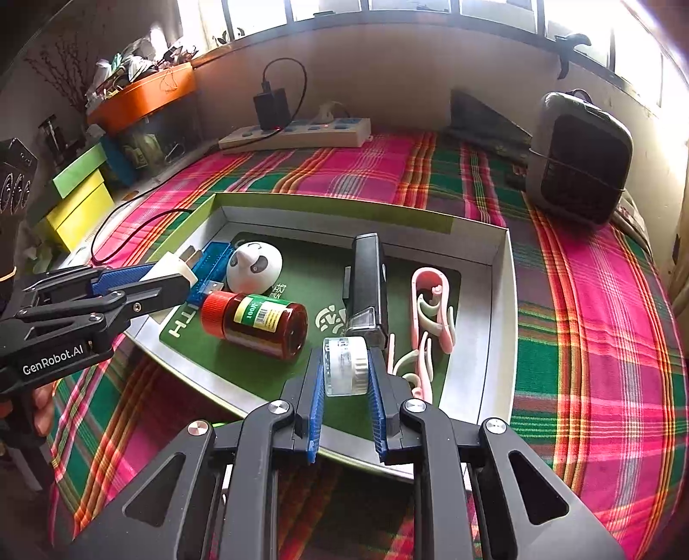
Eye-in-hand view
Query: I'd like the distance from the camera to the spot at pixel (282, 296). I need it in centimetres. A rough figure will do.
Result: 17 centimeters
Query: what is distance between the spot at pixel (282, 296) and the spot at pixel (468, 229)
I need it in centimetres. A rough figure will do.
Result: 13 centimeters
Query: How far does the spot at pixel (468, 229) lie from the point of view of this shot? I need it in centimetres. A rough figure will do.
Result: 15 centimeters
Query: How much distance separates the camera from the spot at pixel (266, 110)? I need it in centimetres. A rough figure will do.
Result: 34 centimeters
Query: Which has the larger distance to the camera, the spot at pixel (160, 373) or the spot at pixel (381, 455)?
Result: the spot at pixel (160, 373)
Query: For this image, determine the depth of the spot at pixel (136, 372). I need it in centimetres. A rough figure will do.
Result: 14 centimeters
